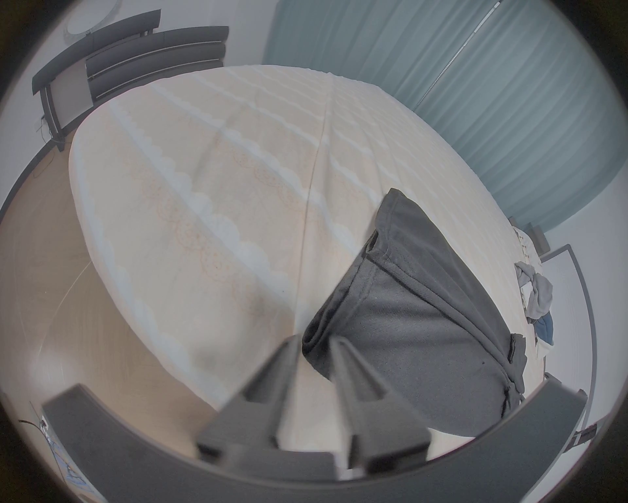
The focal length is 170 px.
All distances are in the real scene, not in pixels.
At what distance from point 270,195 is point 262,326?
3.77 inches

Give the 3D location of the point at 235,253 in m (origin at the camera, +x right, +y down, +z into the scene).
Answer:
(-0.049, 0.001, 0.102)

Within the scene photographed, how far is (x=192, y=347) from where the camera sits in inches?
2.92

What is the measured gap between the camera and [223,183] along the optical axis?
11.9 centimetres

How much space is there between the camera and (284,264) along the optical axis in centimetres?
11.0

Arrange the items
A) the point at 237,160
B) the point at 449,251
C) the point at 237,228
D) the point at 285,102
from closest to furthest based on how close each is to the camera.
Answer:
the point at 237,228
the point at 237,160
the point at 449,251
the point at 285,102

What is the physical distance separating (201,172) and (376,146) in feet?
0.859

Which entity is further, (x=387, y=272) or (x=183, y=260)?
(x=387, y=272)

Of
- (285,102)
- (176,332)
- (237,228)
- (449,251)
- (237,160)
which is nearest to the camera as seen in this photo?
(176,332)

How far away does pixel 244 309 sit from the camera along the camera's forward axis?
3.59 inches

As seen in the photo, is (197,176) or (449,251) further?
(449,251)

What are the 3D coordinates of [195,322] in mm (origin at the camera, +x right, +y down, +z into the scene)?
(-66, 40, 79)

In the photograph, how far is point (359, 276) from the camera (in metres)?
0.128

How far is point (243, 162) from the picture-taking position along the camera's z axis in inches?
5.26

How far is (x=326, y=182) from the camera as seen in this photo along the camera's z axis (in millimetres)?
156

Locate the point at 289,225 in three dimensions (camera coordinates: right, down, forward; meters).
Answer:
(-0.017, -0.019, 0.123)

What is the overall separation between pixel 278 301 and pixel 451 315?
18.4 centimetres

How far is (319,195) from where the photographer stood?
14.5 centimetres

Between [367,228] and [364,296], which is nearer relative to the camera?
[364,296]

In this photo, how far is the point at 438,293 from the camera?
0.149 metres

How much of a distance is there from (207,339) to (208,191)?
101 millimetres

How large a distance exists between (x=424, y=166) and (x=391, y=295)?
33.7cm

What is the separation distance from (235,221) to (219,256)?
2.7cm
